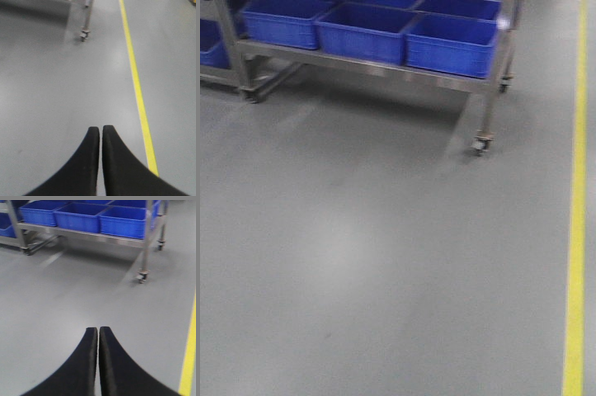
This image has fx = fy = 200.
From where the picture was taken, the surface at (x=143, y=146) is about 1.32 metres away.
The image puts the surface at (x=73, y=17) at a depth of 2.20 metres.
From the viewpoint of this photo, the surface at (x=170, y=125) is 1.50 metres away.
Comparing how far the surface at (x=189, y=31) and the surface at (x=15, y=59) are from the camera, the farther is the surface at (x=189, y=31).
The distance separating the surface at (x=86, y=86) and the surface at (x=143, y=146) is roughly 0.60 metres.
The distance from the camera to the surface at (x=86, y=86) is 1.55 metres.
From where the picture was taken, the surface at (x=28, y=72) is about 1.50 metres away.
